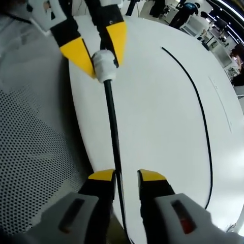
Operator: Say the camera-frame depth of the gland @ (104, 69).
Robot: 0.083 meters.
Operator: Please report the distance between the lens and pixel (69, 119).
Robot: 0.180 meters.
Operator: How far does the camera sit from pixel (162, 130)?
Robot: 0.211 meters.
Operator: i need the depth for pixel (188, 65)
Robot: 0.327 meters.
